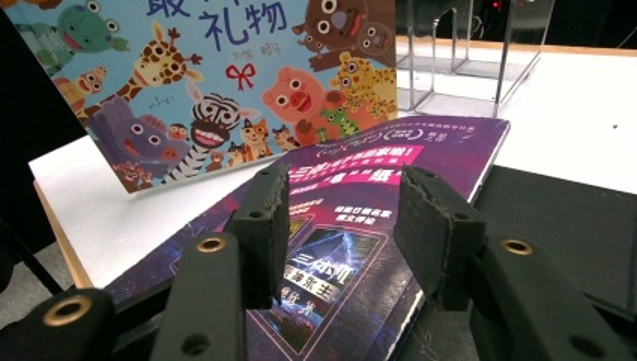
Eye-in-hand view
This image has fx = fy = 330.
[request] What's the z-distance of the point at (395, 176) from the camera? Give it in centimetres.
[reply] about 19.5 cm
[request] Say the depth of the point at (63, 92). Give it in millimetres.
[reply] about 249 mm
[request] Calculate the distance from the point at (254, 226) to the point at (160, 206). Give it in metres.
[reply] about 0.256 m
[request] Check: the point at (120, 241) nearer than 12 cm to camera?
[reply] no
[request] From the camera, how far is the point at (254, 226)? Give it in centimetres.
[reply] about 7.4 cm
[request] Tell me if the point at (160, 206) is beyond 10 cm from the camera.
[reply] yes
